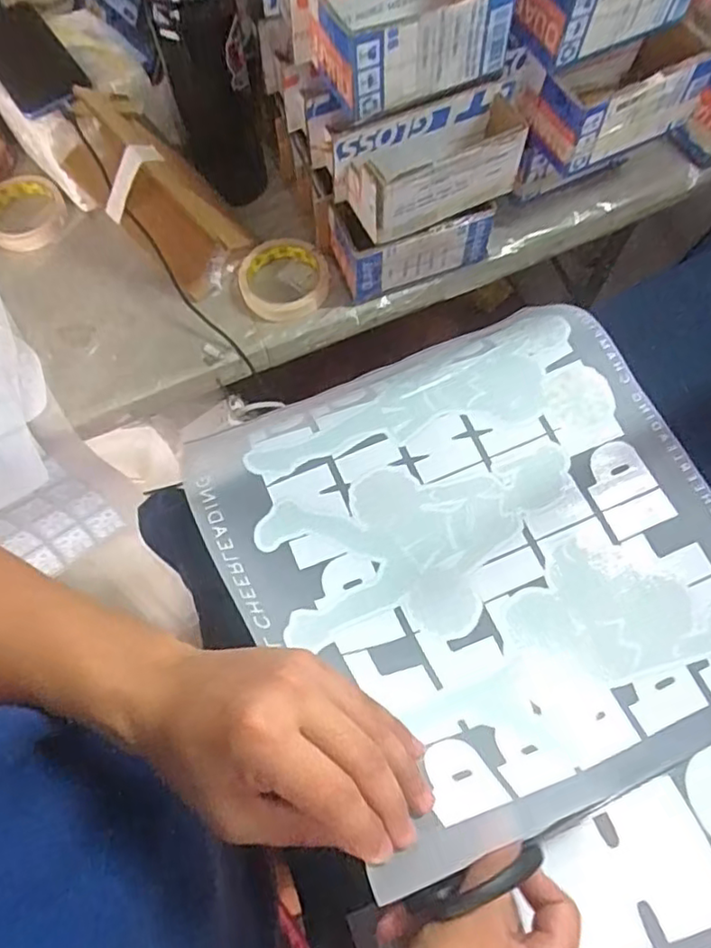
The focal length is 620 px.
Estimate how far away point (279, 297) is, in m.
0.66
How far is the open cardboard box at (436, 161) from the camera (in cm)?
57.1
